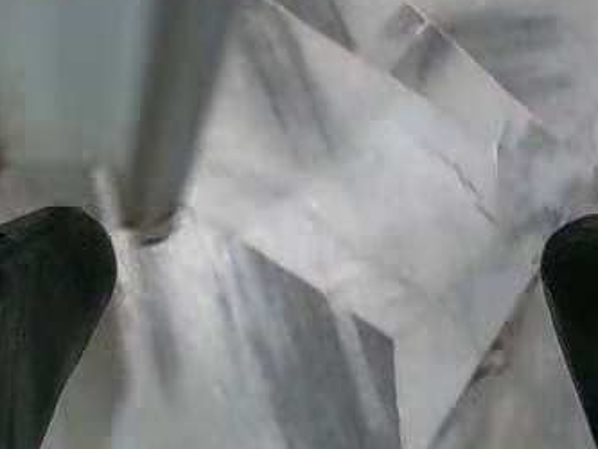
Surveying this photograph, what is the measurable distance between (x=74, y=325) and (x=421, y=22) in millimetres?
988

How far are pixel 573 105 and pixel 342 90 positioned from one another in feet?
1.153

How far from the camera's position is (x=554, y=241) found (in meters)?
0.105

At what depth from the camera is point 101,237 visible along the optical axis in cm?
10.1

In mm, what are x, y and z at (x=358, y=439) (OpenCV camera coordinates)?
(61, 227, 781)

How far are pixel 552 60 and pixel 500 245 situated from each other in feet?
1.058

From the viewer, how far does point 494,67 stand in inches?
40.45

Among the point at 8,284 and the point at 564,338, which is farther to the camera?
the point at 564,338

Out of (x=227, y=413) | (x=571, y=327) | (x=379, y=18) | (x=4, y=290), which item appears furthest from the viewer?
(x=379, y=18)

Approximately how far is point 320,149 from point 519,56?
36.1 cm

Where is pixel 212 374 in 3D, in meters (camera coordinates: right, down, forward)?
(-0.091, 0.156, 0.755)

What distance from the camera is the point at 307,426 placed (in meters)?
0.767

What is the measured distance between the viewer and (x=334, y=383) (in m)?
0.794

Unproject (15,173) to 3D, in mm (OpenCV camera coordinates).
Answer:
(-309, -55, 768)

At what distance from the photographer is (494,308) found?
88.8 centimetres

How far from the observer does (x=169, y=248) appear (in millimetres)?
790

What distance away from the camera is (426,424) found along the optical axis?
811 millimetres

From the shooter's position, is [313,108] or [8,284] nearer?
[8,284]

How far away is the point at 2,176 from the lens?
29.98 inches

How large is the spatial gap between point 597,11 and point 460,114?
0.343m

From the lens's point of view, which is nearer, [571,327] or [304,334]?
[571,327]

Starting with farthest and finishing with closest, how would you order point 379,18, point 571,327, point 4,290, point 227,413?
point 379,18, point 227,413, point 571,327, point 4,290

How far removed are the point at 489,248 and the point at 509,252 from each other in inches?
1.06
